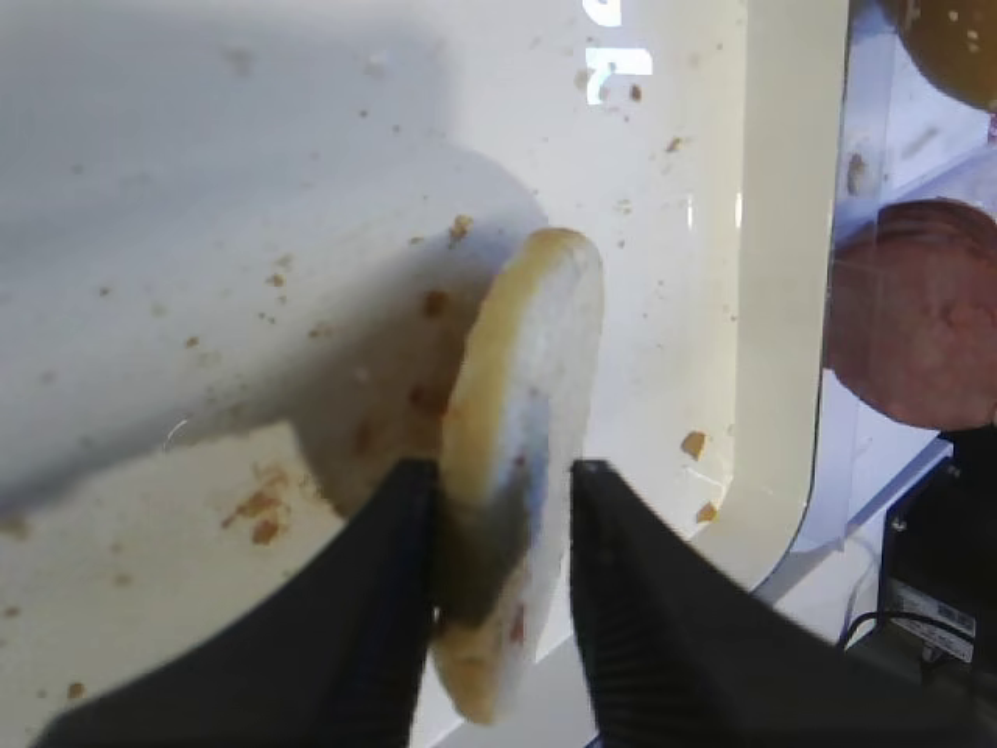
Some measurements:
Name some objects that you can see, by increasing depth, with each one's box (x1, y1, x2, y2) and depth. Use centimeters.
1. white tray: [0, 0, 847, 745]; 12.8 cm
2. brown round object: [826, 199, 997, 430]; 23.5 cm
3. white tray: [794, 3, 992, 552]; 29.1 cm

